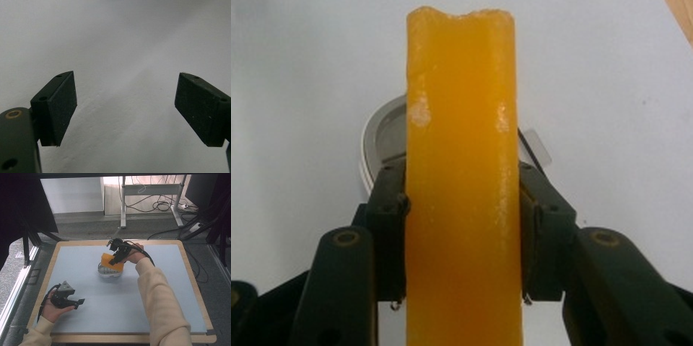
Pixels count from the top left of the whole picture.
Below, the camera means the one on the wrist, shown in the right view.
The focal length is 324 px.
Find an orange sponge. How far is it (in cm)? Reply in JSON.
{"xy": [463, 174], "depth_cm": 8.2}
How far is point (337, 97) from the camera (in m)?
0.237
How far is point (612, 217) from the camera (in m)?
0.216
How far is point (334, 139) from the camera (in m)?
0.230
